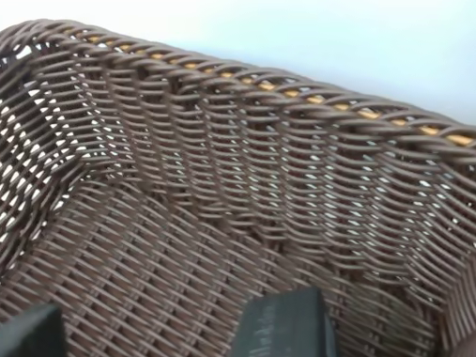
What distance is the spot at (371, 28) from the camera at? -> 25.6 cm
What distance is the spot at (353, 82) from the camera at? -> 29.2 cm
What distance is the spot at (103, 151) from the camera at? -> 34.0 cm
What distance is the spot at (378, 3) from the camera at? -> 24.3 cm
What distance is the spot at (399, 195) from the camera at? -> 24.6 cm
